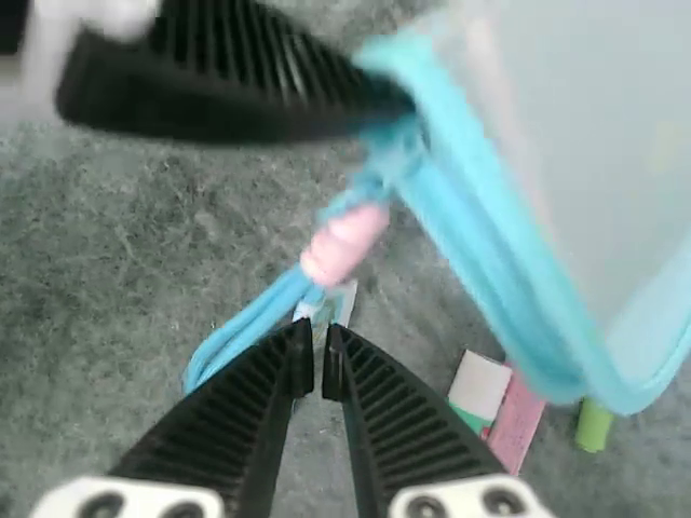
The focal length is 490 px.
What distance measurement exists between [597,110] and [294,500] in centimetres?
20.8

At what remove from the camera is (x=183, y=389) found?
0.197m

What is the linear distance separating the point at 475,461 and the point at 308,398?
124 mm

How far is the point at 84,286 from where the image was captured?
194 millimetres

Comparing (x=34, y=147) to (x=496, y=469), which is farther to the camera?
(x=34, y=147)

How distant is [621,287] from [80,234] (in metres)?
0.225

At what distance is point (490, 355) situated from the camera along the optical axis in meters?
0.207

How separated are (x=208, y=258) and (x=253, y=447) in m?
0.119

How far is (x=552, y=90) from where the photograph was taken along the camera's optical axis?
0.680 feet

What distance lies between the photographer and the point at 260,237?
19.8 cm

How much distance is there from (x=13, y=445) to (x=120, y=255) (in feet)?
0.284

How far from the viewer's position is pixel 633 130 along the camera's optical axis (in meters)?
0.212

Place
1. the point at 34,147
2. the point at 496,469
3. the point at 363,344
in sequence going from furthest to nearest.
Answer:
1. the point at 34,147
2. the point at 363,344
3. the point at 496,469

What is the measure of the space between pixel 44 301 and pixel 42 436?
0.054 metres

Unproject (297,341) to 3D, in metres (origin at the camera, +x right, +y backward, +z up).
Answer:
(-0.015, -0.126, -0.021)

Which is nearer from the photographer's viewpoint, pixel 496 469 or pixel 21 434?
pixel 496 469

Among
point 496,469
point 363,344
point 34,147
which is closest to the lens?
point 496,469

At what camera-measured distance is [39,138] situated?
19.1cm

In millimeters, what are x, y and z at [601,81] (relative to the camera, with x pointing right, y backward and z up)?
(106, -209, 76)

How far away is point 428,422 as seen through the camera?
0.316ft

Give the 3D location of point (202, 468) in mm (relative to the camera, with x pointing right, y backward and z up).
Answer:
(-26, -82, -35)

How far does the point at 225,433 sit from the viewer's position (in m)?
0.092
